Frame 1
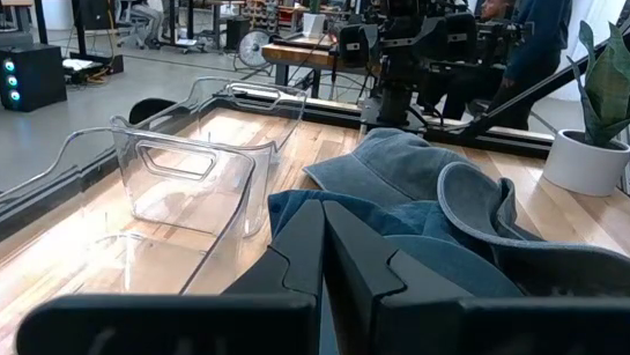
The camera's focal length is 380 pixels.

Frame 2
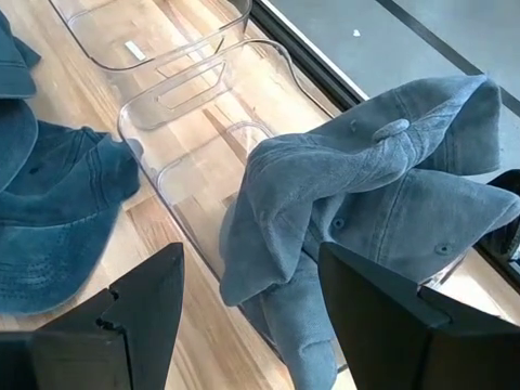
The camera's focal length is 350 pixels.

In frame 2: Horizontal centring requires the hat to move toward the right.
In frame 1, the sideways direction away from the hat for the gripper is left.
